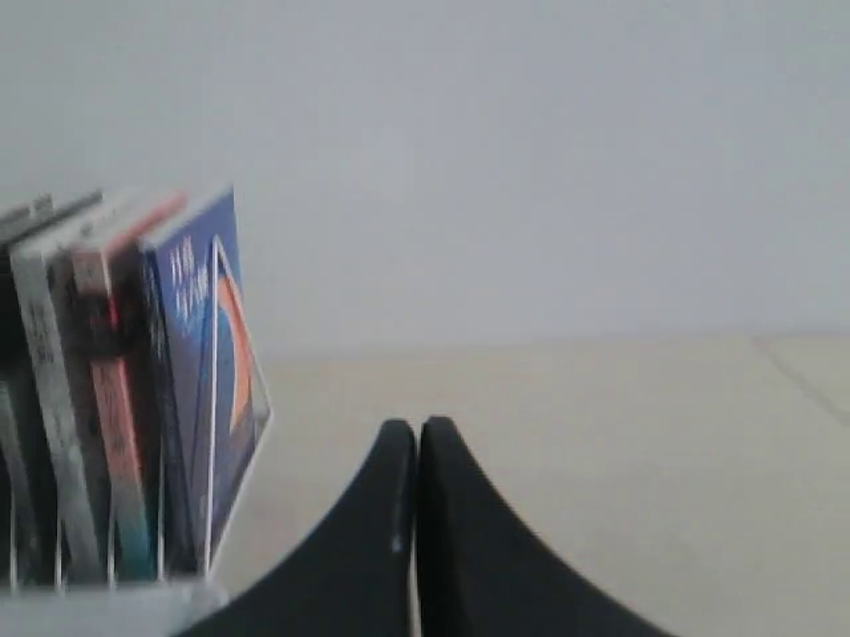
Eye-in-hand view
lateral gap from the jaws to the red-spined book at 113,331 (cm): left: 17.2
forward distance from the gripper tips along the tool axis to the red-spined book at 113,331 (cm): 24.4
